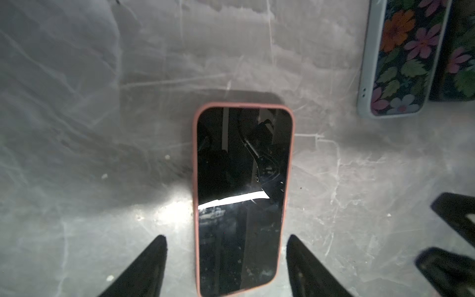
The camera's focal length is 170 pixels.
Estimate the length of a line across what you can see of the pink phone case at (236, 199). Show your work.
True size ~ 7.8 cm
Edge pixels: (192, 199), (287, 199)
Apparent size = 287 - 192 = 95 px
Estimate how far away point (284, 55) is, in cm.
12.1
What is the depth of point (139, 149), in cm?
10.8
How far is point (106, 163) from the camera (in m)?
0.105
